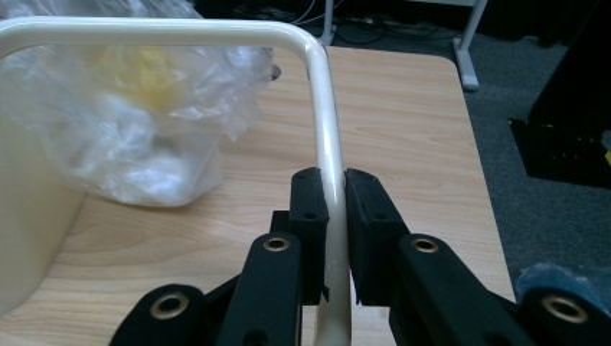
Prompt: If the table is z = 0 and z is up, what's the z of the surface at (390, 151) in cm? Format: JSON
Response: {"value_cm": 0.0}

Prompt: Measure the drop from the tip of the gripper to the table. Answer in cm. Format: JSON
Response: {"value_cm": 13.3}

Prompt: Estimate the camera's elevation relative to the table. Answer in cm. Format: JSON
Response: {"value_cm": 22.3}

